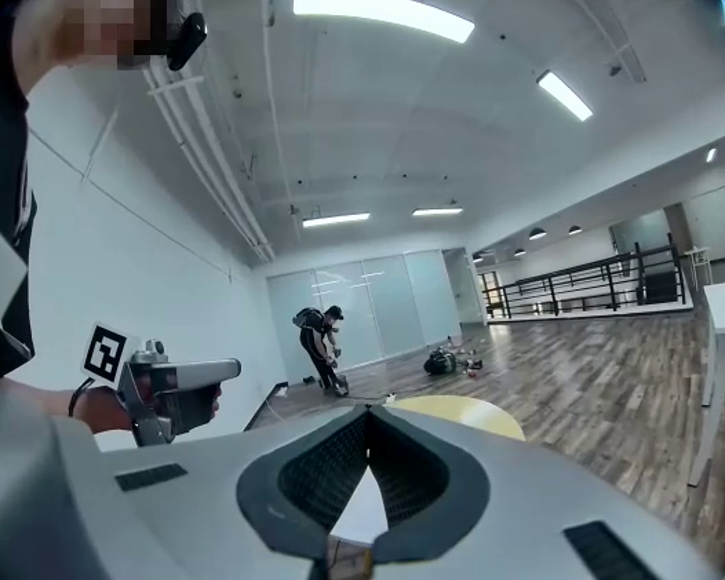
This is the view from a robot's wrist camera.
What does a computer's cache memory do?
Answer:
It keeps frequently used data close to the processor so it can be accessed faster.
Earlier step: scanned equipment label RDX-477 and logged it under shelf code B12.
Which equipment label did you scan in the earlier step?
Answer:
RDX-477
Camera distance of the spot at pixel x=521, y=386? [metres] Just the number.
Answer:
1.65
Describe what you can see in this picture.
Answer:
A wide-angle view past dark gripper jaws shows a bright, mostly open room with wood-look flooring, frosted glass panels, a person bending over in the background, and a hand holding a device on the left.
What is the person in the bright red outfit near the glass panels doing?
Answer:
The person near the glass panels is dressed in dark clothing, not bright red, and is bending forward over something near the floor.
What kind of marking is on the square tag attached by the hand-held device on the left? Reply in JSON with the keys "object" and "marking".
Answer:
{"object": "square tag", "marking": "black-and-white fiducial marker pattern"}
